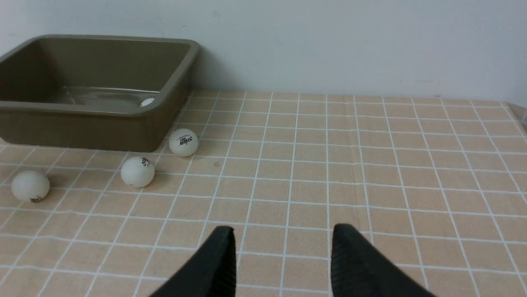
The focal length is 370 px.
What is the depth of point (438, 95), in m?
0.641
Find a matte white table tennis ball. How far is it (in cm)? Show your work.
Pixel: (183, 138)
Opposite edges: (169, 142), (198, 142)
Size in pixels = 198 - 169 = 29 px
True size: about 3.9 cm
Distance from the camera = focal length * true size / size in pixels = 370 * 3.9 / 29 = 49.8 cm
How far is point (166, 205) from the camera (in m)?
0.463
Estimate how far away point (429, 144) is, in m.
0.545
